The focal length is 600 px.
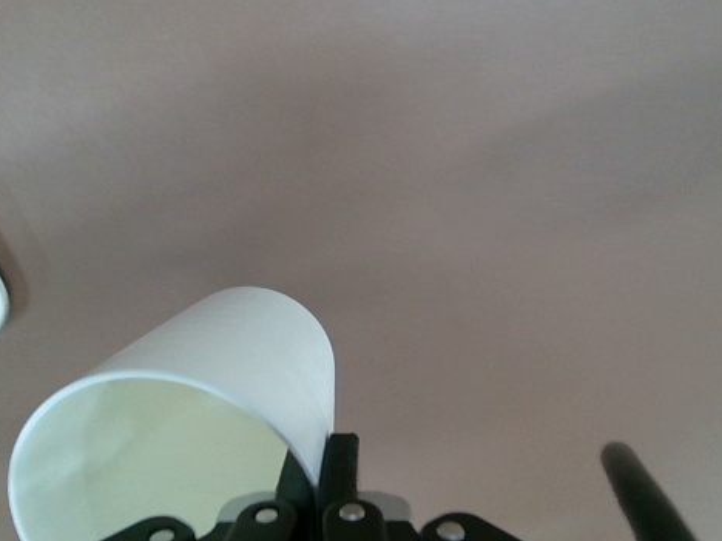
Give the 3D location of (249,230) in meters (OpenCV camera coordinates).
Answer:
(-0.067, -0.024, 0.359)

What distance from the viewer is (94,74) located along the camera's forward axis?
32.6 cm

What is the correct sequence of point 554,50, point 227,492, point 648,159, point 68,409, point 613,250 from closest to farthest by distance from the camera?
point 68,409 < point 227,492 < point 554,50 < point 648,159 < point 613,250

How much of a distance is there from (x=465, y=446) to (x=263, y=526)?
0.32 meters

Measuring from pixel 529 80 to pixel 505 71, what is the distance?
0.01m

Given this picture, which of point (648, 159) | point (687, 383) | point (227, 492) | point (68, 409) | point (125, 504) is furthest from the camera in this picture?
point (687, 383)

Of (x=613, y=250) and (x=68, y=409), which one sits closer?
(x=68, y=409)

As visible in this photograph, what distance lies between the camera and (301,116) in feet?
1.08

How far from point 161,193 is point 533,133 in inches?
8.55

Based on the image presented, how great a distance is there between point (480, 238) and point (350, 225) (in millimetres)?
77

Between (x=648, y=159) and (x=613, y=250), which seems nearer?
(x=648, y=159)

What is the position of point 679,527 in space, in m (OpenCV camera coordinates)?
(0.062, 0.050, 0.117)

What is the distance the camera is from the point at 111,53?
32.1 centimetres

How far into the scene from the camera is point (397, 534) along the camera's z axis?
0.12 meters

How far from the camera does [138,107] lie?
33.2 centimetres

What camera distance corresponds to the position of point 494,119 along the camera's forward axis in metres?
0.33

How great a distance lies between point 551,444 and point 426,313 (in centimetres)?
13.3

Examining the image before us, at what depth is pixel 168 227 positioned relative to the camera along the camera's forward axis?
36.1 cm

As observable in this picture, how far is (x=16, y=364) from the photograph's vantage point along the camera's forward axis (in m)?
0.41

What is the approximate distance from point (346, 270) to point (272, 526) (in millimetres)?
256

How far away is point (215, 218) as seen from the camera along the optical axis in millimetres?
357

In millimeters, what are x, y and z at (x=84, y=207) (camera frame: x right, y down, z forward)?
(-167, -38, 358)

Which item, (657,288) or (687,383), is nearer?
(657,288)
